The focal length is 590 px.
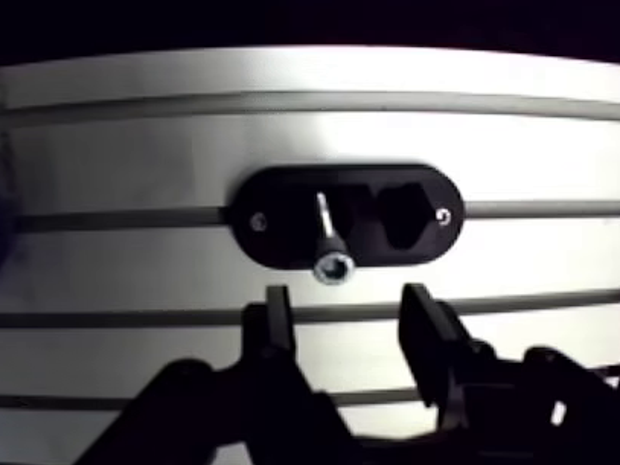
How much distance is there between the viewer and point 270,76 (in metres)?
0.242

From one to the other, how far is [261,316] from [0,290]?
16.7 cm

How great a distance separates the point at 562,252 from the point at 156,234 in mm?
203

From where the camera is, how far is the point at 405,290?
0.579 feet

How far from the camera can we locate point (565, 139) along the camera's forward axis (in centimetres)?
26.5

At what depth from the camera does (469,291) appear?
0.284 metres

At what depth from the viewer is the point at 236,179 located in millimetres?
254

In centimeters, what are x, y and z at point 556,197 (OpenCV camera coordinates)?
(12.3, -1.8, 27.3)

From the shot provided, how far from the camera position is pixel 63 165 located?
0.243 m

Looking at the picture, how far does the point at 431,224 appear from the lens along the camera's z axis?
25.5 centimetres

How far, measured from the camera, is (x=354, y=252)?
25.8 centimetres

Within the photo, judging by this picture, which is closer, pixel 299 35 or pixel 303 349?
pixel 299 35

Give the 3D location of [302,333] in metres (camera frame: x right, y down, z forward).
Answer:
(-0.003, 0.049, 0.281)

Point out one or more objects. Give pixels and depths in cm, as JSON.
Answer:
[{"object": "holder", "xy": [363, 186], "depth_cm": 25.1}]

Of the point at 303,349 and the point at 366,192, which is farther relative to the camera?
the point at 303,349

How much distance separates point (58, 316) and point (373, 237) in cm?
15.8

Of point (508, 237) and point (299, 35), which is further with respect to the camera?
point (508, 237)

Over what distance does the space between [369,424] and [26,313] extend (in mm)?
188
